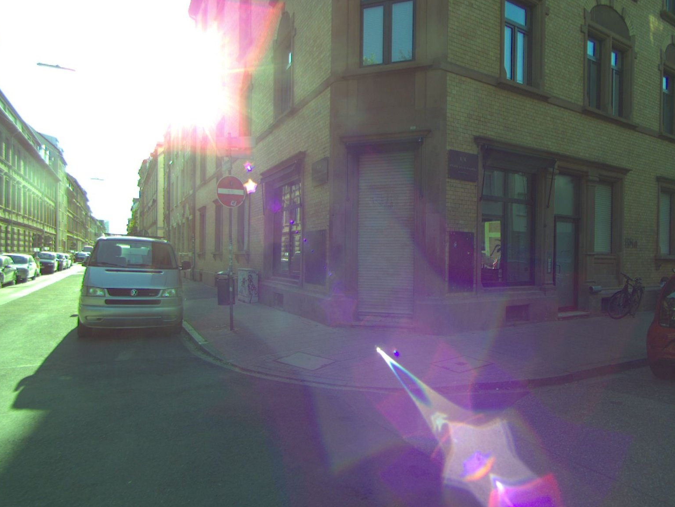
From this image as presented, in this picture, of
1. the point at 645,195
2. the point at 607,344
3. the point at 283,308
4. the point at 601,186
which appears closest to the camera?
the point at 607,344

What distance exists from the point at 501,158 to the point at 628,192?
16.7ft

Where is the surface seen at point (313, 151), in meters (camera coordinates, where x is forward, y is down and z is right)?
(9.21, -2.10, -0.53)

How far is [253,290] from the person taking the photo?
1265 centimetres

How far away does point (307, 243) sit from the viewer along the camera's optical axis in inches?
368

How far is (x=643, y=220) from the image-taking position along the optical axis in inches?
490

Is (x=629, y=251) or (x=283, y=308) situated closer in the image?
(x=283, y=308)

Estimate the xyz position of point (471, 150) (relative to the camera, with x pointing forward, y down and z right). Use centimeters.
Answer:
(841, -191, 255)

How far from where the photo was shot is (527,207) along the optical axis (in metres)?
10.0

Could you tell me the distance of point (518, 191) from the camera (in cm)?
1031

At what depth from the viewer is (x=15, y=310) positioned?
32.3ft

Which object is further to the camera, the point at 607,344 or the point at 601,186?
the point at 601,186

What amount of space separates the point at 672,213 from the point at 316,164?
1151 cm

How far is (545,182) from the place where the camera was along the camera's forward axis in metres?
9.87

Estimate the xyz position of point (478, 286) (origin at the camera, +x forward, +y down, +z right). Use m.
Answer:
(8.64, 0.62, 2.77)

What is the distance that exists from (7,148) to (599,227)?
4114 centimetres

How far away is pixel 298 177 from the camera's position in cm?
991

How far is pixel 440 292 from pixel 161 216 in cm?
3533

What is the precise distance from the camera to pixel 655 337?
587cm

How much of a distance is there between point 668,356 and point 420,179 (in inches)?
173

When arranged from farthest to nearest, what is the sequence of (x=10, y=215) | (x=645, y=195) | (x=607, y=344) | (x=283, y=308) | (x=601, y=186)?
(x=10, y=215)
(x=645, y=195)
(x=601, y=186)
(x=283, y=308)
(x=607, y=344)

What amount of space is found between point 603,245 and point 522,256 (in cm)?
311
